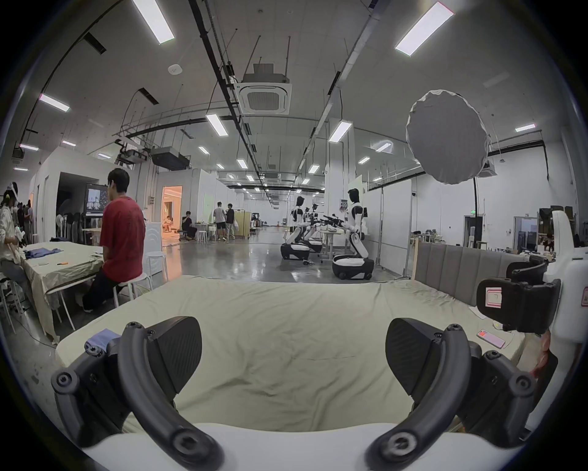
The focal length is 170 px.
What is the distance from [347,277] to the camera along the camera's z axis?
2.839 m

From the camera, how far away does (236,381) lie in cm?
34.6

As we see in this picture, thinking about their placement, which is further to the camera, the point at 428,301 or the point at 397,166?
the point at 397,166

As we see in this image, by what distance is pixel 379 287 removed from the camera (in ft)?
3.825

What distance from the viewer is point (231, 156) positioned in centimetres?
750.6

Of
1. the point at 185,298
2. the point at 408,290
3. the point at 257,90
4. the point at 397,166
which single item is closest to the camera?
the point at 185,298

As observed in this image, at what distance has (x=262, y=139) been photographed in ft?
23.893

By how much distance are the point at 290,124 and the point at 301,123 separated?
0.463 metres

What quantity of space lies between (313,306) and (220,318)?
48.1cm

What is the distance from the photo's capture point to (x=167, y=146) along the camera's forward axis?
5795 mm

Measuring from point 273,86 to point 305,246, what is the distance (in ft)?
11.913

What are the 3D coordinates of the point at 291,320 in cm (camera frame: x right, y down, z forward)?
(-1.1, 38.1, 72.5)

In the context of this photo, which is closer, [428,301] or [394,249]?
[428,301]

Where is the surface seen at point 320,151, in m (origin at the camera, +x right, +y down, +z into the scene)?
(1.170, -3.761, 7.112)

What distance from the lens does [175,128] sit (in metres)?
5.611

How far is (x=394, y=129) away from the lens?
5.725 m

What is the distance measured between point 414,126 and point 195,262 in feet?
14.620

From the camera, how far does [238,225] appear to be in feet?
24.871

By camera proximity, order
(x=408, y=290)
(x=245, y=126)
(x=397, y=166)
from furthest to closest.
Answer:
(x=397, y=166)
(x=245, y=126)
(x=408, y=290)

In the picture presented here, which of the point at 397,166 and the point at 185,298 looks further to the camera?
the point at 397,166

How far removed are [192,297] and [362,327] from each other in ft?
2.945

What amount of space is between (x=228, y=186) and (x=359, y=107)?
6654mm

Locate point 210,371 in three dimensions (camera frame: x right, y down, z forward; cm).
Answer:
(-24.1, 39.2, 36.5)
